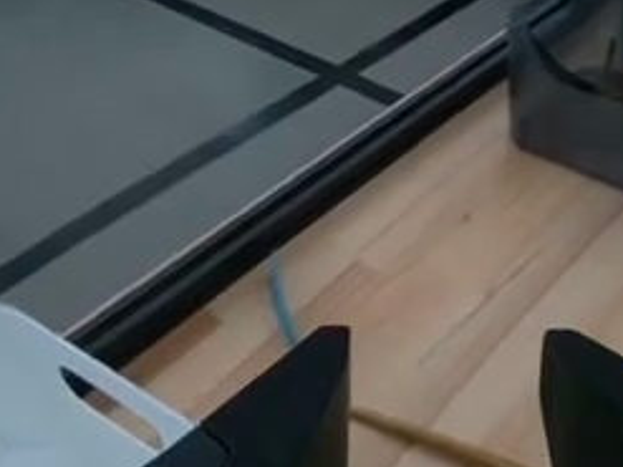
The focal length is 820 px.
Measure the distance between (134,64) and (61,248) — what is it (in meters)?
0.735

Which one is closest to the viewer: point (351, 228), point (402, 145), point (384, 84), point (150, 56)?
point (351, 228)

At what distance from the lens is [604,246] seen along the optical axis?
1.431ft

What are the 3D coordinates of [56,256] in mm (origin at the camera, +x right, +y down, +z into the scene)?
(-508, 46, 1690)

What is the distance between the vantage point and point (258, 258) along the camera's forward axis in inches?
17.33

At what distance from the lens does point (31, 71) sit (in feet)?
7.363

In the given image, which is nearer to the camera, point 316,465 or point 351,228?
point 316,465

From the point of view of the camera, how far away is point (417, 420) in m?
0.359

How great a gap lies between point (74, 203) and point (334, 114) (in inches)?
25.43

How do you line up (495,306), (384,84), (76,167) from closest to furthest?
(495,306) → (76,167) → (384,84)

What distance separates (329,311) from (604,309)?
0.139 meters

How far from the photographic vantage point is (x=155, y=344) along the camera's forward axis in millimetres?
403

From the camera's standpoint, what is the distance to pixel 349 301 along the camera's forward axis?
417 mm

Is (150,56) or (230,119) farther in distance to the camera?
(150,56)

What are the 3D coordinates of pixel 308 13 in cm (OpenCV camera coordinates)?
(-0.4, -65.3, 243.9)

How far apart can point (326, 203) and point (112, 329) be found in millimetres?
143

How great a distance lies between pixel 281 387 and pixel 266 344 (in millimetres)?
315

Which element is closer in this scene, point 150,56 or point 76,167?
point 76,167

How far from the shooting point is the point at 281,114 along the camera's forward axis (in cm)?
203.4

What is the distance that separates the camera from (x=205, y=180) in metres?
1.852

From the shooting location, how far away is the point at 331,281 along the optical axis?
42.9 centimetres

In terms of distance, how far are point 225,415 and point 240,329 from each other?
330 millimetres

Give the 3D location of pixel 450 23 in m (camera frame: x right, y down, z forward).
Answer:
(0.406, -0.609, 2.352)
